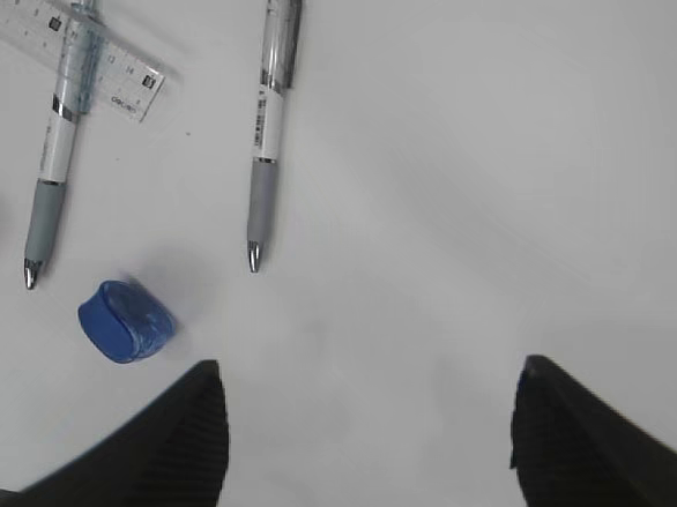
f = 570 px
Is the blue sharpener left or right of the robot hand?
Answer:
left
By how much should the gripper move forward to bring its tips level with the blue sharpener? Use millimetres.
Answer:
125
